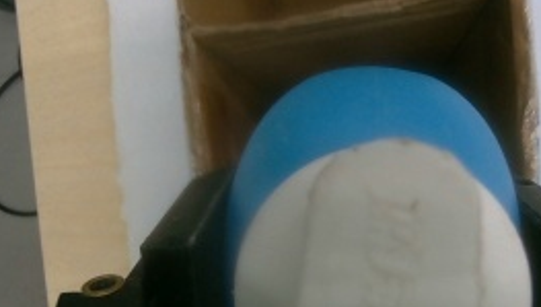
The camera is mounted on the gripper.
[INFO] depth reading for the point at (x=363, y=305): 60 mm
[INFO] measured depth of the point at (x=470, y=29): 149 mm
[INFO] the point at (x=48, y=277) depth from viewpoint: 357 mm
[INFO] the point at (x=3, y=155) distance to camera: 1136 mm
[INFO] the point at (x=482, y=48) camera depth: 141 mm
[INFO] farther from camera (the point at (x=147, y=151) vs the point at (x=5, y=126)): The point at (x=5, y=126)
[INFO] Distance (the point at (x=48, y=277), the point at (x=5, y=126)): 920 mm
